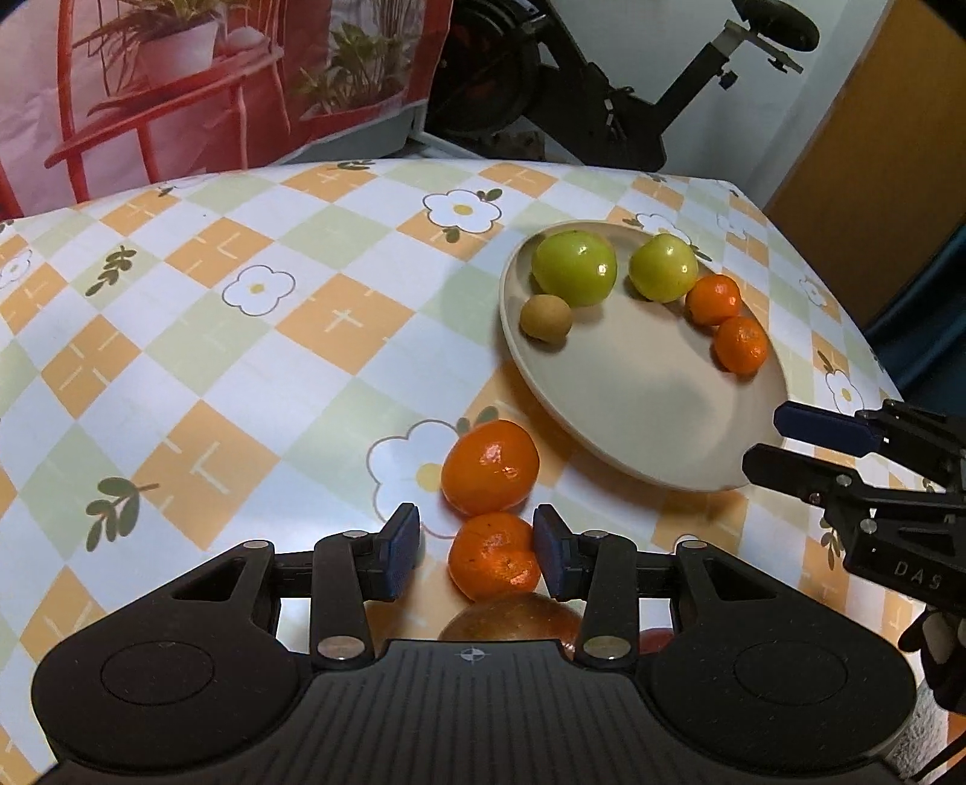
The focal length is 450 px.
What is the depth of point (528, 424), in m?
0.225
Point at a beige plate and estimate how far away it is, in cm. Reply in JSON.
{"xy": [635, 383], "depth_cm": 24.7}
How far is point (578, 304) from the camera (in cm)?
25.2
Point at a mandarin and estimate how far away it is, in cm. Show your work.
Pixel: (491, 470)
Endpoints: (442, 492), (535, 446)
Size in pixels = √((535 - 442)² + (492 - 446)²) = 104 px
Physical size ≈ 4.3 cm
Distance = focal length × physical size / size in pixels = 450 × 4.3 / 104 = 18.6 cm
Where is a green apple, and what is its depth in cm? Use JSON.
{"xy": [575, 265], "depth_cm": 23.8}
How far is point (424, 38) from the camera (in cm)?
82.7
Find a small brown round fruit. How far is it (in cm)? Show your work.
Pixel: (544, 314)
Endpoints: (521, 308), (571, 326)
Size in pixels = √((571 - 521)² + (326 - 308)²) = 53 px
Physical size ≈ 2.8 cm
Distance = focal length × physical size / size in pixels = 450 × 2.8 / 53 = 23.8 cm
